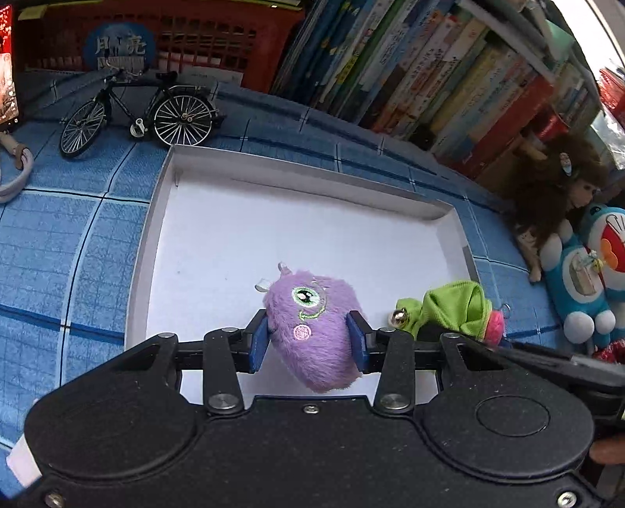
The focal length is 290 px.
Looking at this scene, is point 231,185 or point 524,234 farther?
point 524,234

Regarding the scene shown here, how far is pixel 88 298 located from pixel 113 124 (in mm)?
177

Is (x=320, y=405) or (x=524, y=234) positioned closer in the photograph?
(x=320, y=405)

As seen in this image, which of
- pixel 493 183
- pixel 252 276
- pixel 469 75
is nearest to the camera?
pixel 252 276

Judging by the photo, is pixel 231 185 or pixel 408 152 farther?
pixel 408 152

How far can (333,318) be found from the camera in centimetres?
13.8

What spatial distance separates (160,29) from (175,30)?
0.018m

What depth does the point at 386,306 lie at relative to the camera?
0.248 m

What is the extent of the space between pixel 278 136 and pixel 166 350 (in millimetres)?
273

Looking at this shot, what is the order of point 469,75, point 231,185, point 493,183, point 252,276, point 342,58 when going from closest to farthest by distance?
point 252,276 < point 231,185 < point 342,58 < point 469,75 < point 493,183

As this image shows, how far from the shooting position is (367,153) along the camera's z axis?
349 millimetres

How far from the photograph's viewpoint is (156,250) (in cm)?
19.2

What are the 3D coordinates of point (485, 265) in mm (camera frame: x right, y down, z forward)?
(232, 24, 338)

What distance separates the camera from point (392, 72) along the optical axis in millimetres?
316

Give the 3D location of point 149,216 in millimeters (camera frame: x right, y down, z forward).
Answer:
(-108, -20, 173)

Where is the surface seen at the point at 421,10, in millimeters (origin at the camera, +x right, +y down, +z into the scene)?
(126, -270, 233)

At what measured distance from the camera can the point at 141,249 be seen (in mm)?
163

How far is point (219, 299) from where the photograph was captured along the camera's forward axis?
0.650ft

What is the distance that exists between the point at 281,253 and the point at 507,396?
19.7cm

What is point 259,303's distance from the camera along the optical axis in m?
0.208

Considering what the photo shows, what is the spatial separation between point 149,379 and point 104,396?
14 millimetres

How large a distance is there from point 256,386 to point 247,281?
0.076 meters

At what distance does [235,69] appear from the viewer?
263 mm
